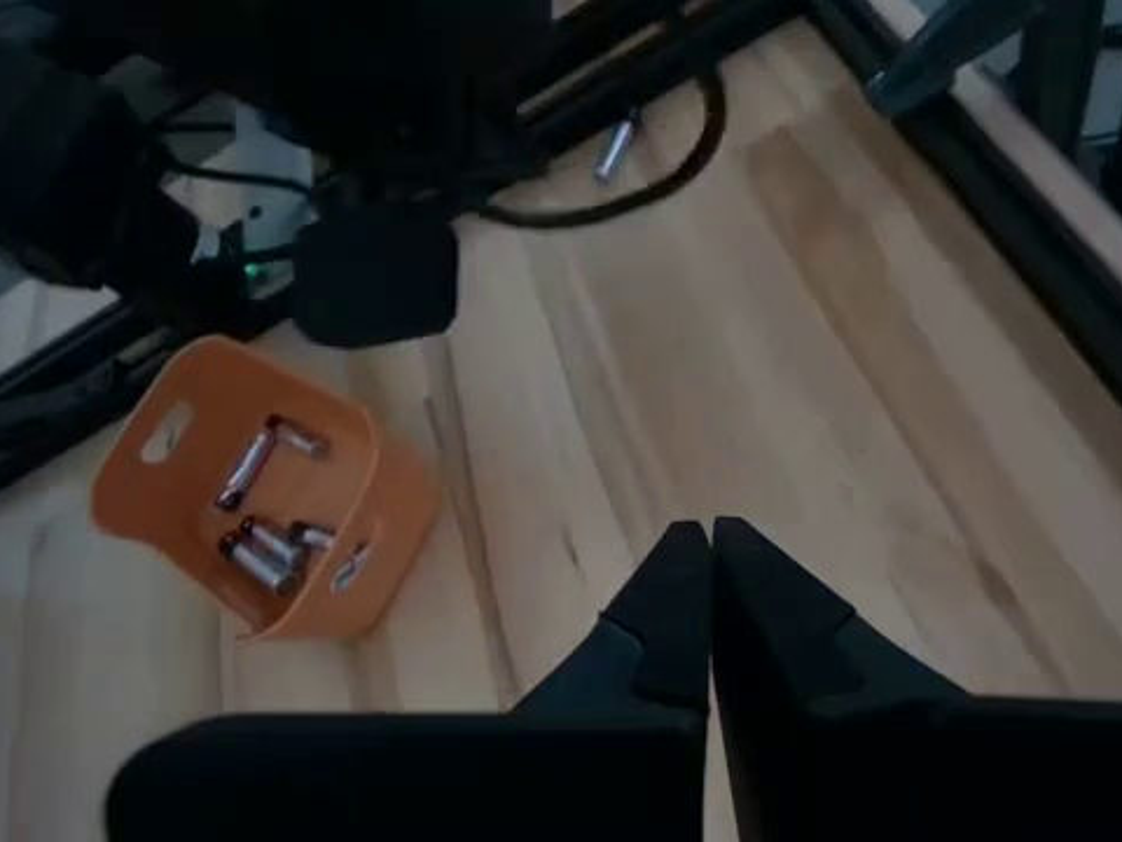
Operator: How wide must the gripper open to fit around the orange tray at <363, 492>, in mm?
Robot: 105 mm.
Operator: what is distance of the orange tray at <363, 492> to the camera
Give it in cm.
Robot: 29.0 cm.
